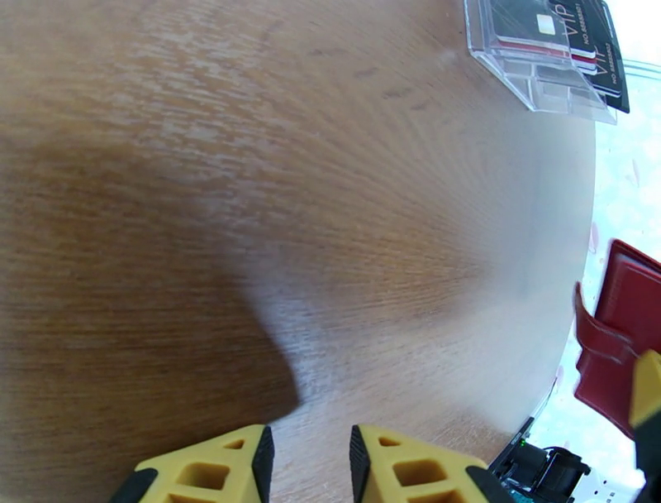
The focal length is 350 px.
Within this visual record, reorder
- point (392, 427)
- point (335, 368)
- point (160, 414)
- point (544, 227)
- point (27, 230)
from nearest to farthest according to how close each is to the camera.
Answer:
point (27, 230) < point (160, 414) < point (335, 368) < point (392, 427) < point (544, 227)

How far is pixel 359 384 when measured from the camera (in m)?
0.110

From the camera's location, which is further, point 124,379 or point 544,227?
point 544,227

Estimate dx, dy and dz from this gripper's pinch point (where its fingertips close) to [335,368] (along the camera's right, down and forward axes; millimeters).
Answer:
(3, -16, 10)

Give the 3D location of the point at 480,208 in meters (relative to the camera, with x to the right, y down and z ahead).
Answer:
(0.071, -0.023, 0.137)

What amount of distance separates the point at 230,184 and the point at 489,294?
147 millimetres

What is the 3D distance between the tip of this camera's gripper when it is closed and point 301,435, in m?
0.012

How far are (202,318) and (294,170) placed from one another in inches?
1.52

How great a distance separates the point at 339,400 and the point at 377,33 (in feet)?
0.369

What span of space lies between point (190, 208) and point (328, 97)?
4.3cm

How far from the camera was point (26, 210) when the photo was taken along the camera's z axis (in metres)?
0.043

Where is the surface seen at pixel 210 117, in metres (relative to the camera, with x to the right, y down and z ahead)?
(-0.021, -0.028, 0.062)

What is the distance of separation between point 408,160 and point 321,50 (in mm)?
44

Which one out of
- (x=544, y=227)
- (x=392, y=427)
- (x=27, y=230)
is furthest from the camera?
(x=544, y=227)

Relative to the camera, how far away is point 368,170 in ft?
0.300

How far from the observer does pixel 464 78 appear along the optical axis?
11.4 cm

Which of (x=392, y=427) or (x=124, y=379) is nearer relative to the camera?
(x=124, y=379)

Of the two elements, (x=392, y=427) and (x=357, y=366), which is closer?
(x=357, y=366)

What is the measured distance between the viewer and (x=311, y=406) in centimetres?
9.8

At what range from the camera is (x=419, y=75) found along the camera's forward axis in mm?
97

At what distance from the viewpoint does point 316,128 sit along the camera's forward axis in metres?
0.078

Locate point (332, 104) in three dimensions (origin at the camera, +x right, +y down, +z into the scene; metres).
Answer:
(0.004, -0.038, 0.080)

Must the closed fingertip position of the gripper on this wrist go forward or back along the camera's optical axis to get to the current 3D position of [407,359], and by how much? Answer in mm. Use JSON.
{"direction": "forward", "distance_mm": 35}

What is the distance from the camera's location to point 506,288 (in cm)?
18.1

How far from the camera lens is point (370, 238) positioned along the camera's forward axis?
9.7 centimetres

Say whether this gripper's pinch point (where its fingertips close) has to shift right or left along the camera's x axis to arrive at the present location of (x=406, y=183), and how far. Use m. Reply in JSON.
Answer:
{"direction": "right", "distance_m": 0.025}

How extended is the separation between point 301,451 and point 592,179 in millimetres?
643
